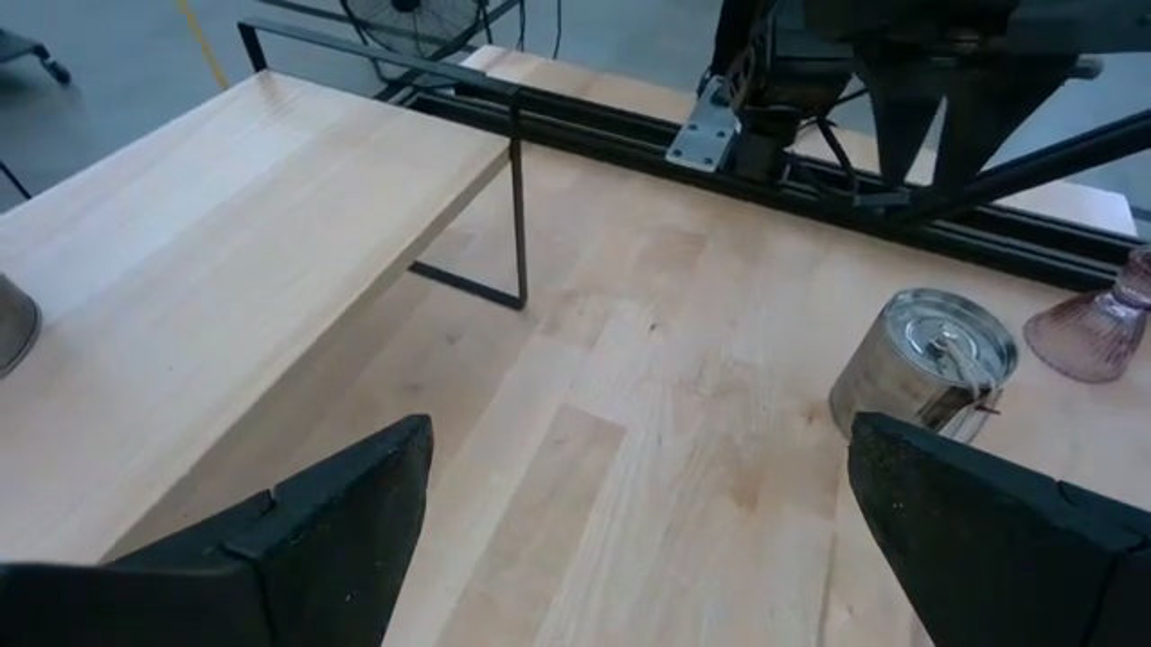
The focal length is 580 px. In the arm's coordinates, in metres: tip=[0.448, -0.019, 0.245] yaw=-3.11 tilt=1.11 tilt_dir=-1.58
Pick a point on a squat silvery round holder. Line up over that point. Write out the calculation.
Squat silvery round holder: at (18, 306)
Spot straight below the gripper: below the picture
Gap right in the picture ~ -0.237 m
Gap up in the picture ~ 0.111 m
Picture right, in the arm's axes = (cos(yaw), sin(yaw)) = (cos(-3.11), sin(-3.11)) = (-1.000, -0.032)
Picture up, in the arm's axes = (-sin(yaw), cos(yaw)) = (0.032, -1.000)
Move = gap right * picture right + gap up * picture up = -0.237 * (-1.000, -0.032) + 0.111 * (0.032, -1.000) = (0.241, -0.103) m
Target = tip + move = (0.448, -0.019) + (0.241, -0.103) = (0.689, -0.122) m
Distance to move = sqrt(0.241**2 + (-0.103)**2) = 0.262 m
Already lined up (within 0.02 m)? 0.262 >= 0.02, so no
